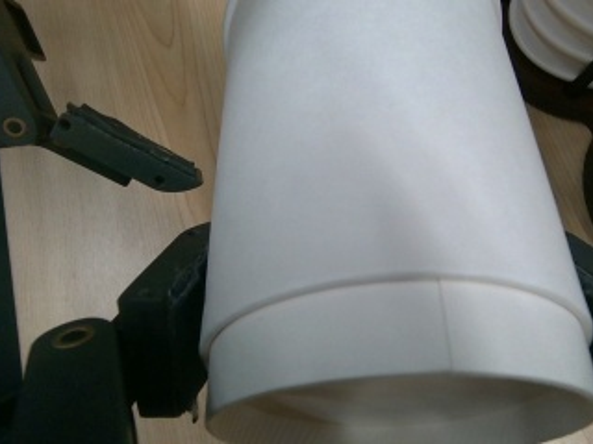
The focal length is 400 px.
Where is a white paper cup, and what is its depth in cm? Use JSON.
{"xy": [380, 195], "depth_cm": 5.7}
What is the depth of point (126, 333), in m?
0.064
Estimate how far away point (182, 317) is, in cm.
6.6
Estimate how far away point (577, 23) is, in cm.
17.0
